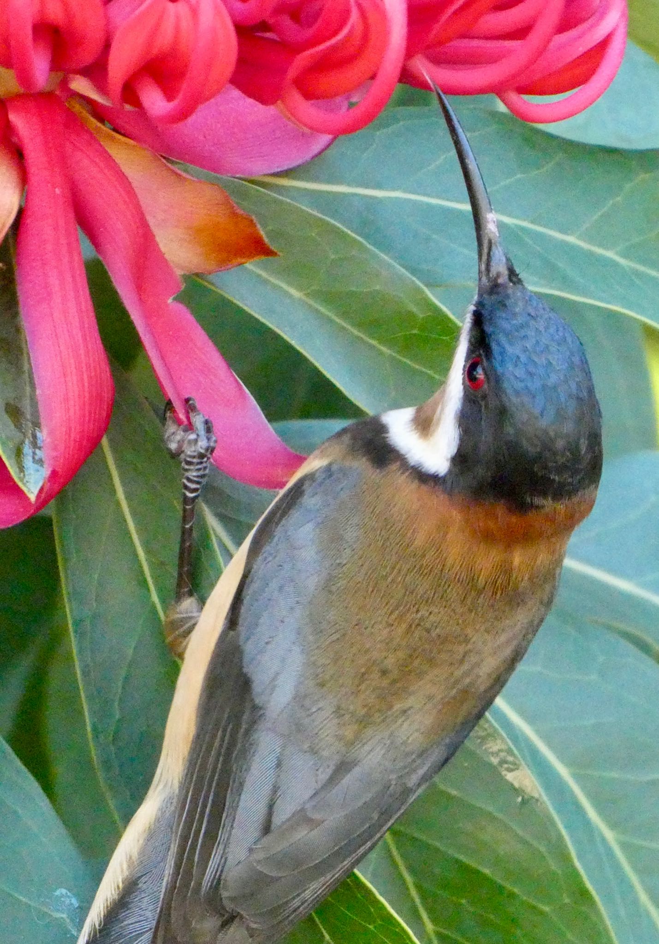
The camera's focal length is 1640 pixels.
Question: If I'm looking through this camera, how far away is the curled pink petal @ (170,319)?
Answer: The depth is 6.6 inches.

